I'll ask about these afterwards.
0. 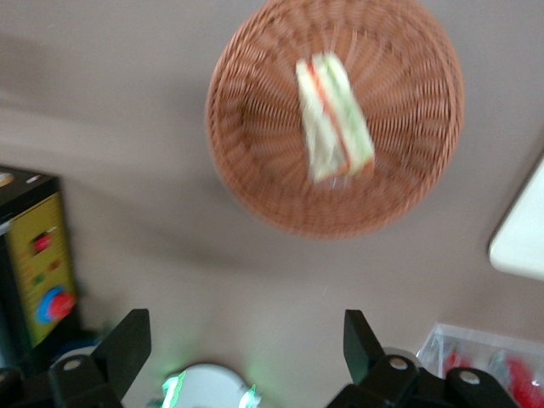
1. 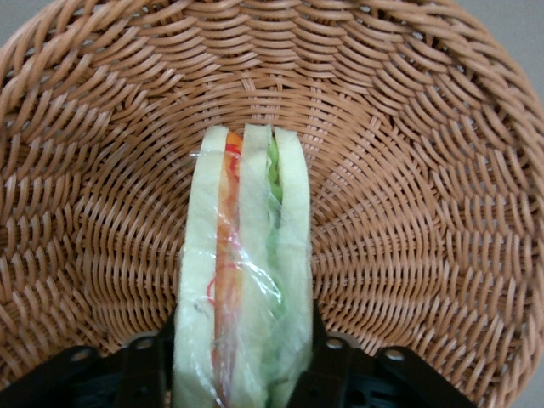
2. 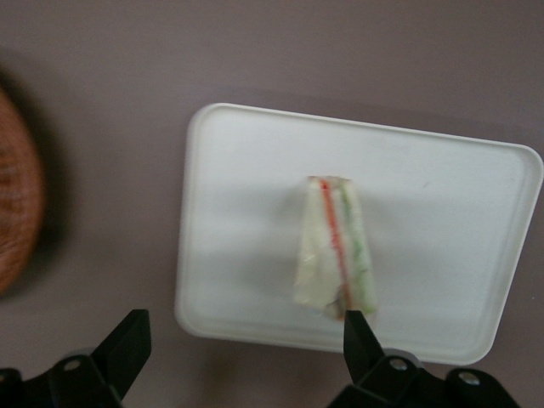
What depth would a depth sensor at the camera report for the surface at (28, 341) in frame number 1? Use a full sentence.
The picture puts the surface at (28, 341) in frame number 1 at a depth of 16.9cm.
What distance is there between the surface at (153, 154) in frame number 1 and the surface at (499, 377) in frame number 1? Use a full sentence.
The direct distance between the surface at (153, 154) in frame number 1 and the surface at (499, 377) in frame number 1 works out to 22.0cm.
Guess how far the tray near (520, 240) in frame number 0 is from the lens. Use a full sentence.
As far as I can tell, the tray near (520, 240) in frame number 0 is 48.0cm from the camera.
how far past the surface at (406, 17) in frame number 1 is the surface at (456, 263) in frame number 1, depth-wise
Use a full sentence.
The surface at (456, 263) in frame number 1 is farther from the camera than the surface at (406, 17) in frame number 1 by 6.2cm.
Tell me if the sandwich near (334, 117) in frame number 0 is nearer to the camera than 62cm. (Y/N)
Y
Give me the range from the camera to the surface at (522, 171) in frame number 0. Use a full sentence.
The surface at (522, 171) in frame number 0 lies at roughly 43.9cm from the camera.
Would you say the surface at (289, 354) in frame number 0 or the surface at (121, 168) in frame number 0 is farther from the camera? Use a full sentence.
Given the surface at (289, 354) in frame number 0 and the surface at (121, 168) in frame number 0, the farther one from the lens is the surface at (289, 354) in frame number 0.
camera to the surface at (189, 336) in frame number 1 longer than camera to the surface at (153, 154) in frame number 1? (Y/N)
N
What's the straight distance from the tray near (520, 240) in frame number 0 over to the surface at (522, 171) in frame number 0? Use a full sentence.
From the tray near (520, 240) in frame number 0 to the surface at (522, 171) in frame number 0 it is 10.8cm.
